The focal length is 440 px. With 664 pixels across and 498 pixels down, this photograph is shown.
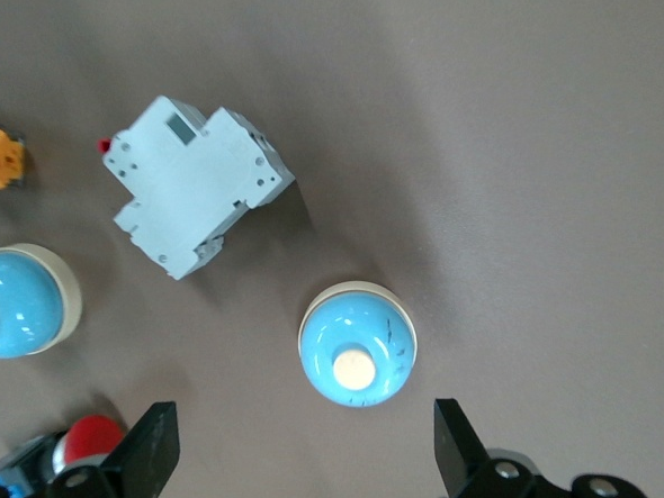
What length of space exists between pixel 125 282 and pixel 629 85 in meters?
0.28

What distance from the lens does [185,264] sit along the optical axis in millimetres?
209

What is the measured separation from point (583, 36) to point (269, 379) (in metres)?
0.24

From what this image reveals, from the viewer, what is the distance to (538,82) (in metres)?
0.21

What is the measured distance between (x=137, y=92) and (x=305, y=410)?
0.20 meters

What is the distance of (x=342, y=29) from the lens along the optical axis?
216 mm

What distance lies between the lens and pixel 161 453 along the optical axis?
0.440ft

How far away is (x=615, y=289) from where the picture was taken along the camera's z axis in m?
0.22

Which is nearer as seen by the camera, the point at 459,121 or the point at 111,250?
the point at 459,121

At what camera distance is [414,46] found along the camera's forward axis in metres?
0.21

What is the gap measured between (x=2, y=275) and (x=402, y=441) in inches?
9.24

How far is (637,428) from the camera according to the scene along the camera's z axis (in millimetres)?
236

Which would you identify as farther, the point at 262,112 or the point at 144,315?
the point at 144,315

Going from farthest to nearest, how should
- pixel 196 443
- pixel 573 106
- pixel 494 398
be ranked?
pixel 196 443 > pixel 494 398 > pixel 573 106

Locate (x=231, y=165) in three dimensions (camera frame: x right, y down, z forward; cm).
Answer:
(-4.6, -3.8, 19.8)

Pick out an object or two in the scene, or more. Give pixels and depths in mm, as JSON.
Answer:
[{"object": "blue bell", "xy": [357, 343], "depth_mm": 205}]

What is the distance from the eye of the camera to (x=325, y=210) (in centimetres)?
23.2

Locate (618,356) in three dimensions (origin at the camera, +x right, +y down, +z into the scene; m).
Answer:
(0.153, 0.058, 0.230)
